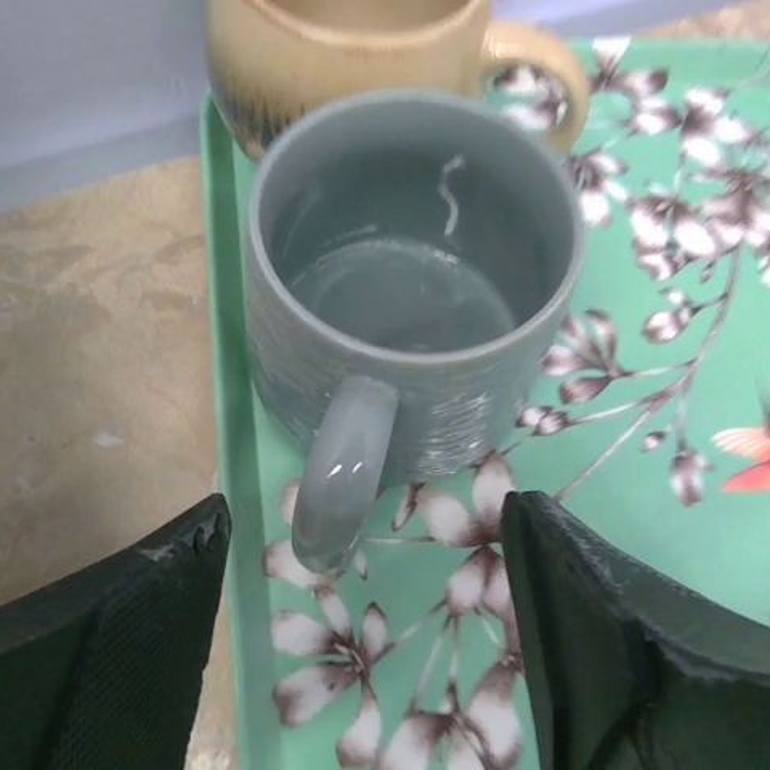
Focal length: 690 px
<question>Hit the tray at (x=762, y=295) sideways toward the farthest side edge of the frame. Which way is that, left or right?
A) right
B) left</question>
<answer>B) left</answer>
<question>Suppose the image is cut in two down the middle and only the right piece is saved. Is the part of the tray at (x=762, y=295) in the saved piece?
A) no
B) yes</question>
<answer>B) yes</answer>
